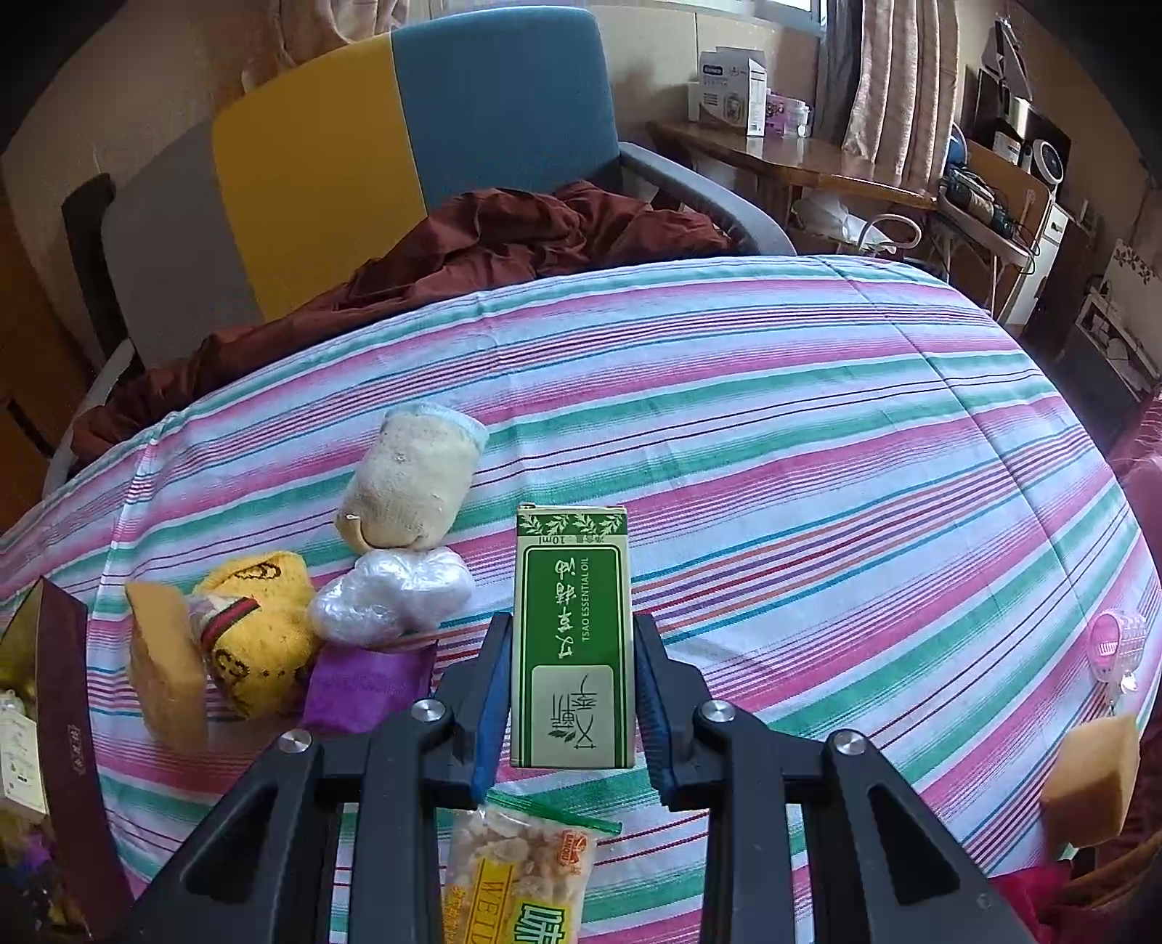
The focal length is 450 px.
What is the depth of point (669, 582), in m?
0.188
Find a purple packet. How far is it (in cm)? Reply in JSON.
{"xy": [367, 687], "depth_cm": 13.9}
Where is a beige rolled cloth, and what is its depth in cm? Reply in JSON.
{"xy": [414, 487], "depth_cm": 18.0}
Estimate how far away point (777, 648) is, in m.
0.166
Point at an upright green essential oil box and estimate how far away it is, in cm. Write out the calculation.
Pixel: (570, 640)
Edge pixels: (513, 636), (633, 636)
Span in the image = 633 − 513 = 120 px
True span ≈ 2.9 cm
Depth = focal length × true span ÷ span in the image = 450 × 2.9 ÷ 120 = 10.9 cm
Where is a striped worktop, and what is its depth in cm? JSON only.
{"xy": [835, 451], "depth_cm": 22.0}
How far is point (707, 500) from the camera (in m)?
0.210
